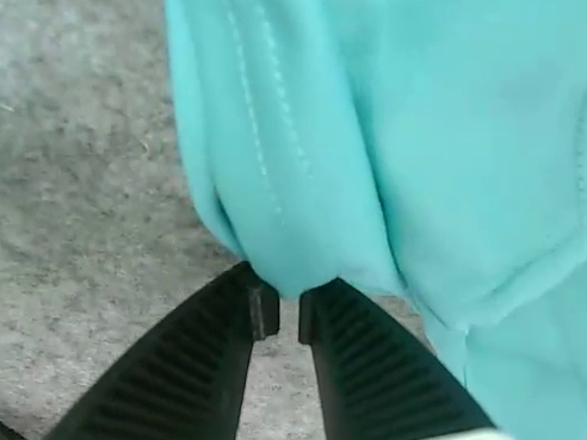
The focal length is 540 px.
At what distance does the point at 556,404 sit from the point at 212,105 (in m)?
0.141

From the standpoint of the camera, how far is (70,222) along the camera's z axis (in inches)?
6.09

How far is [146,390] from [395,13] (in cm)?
8.7

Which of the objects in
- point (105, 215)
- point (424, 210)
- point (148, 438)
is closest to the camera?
point (148, 438)

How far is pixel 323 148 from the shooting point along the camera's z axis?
0.122 meters

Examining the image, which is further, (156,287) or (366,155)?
(156,287)

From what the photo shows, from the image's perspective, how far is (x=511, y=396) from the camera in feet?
0.551

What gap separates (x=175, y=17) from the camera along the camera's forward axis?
0.117 meters

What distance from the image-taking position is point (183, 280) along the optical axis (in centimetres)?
16.1

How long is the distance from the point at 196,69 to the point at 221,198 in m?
0.030

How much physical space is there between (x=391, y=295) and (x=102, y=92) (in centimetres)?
9.0

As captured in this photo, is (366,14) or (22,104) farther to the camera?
(22,104)

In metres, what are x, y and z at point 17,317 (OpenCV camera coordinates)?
(-0.086, 0.031, 0.177)

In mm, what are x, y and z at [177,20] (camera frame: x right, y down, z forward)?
(-24, -42, 117)

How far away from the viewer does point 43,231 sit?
0.517ft

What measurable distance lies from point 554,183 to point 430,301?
0.045 meters

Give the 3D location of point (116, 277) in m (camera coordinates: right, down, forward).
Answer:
(-0.052, 0.017, 0.164)

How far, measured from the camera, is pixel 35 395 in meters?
0.198

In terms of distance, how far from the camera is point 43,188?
0.490 ft

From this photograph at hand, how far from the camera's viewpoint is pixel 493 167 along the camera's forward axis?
126 millimetres

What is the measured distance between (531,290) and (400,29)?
0.077m

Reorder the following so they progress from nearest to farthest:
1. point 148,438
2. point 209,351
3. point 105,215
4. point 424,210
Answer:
point 148,438 → point 209,351 → point 424,210 → point 105,215

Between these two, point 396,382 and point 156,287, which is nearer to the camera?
point 396,382
